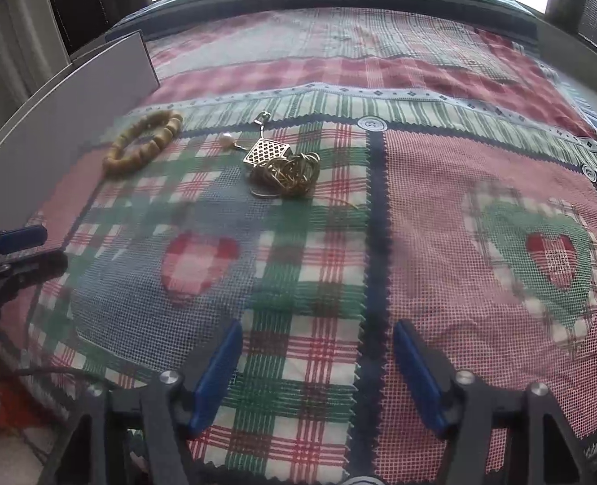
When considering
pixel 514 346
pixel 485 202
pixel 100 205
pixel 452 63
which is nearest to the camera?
pixel 514 346

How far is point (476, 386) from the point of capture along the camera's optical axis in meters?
0.061

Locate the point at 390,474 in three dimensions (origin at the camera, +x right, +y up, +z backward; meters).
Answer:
(0.037, -0.099, -0.081)

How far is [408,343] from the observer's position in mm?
92

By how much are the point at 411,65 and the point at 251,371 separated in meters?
0.340

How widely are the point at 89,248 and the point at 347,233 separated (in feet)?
0.620

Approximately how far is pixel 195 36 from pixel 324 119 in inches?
20.88

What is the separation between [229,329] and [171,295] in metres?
0.057

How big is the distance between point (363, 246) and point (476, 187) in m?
0.095

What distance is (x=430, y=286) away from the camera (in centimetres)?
12.5

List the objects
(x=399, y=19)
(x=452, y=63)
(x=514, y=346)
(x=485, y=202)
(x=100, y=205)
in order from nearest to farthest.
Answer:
(x=514, y=346) → (x=485, y=202) → (x=100, y=205) → (x=452, y=63) → (x=399, y=19)

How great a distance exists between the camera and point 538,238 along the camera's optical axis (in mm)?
126

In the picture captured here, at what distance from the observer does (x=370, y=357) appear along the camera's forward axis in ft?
0.373

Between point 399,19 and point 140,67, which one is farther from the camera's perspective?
point 399,19

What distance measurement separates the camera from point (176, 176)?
0.197 meters

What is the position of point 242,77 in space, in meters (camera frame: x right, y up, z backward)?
(-0.070, 0.199, -0.286)

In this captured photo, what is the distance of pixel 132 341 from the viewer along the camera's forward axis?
0.409 ft

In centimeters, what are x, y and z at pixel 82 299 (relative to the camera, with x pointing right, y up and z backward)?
(-14.4, -3.7, -13.9)

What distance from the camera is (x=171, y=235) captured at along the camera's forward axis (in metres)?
0.163

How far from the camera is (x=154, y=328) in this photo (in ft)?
0.422

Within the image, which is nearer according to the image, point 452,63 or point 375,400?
point 375,400

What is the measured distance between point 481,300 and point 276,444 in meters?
0.121

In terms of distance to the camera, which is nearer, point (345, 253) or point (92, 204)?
point (345, 253)
